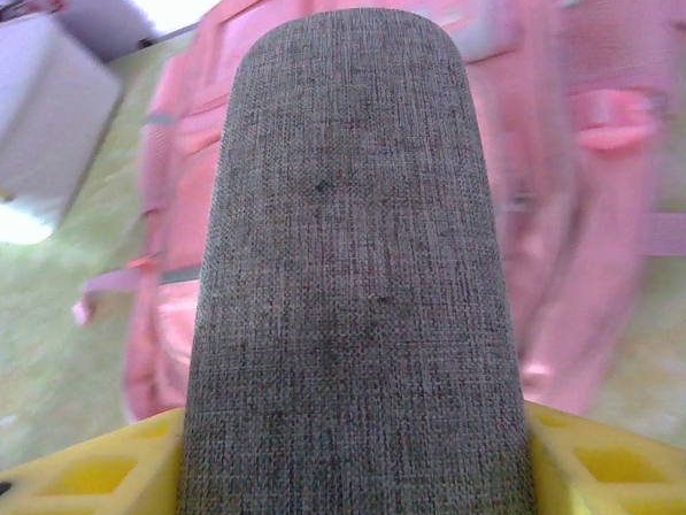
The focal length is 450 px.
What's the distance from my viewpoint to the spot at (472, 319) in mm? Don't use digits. Seventy-four millimetres
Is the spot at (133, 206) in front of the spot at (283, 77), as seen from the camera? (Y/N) N
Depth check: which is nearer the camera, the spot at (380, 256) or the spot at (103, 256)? The spot at (380, 256)
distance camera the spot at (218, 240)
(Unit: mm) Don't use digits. Eighty-two millimetres
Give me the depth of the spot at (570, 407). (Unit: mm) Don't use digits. One hundred seventy-seven millimetres
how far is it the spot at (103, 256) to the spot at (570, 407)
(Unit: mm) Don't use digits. Four hundred eleven millimetres
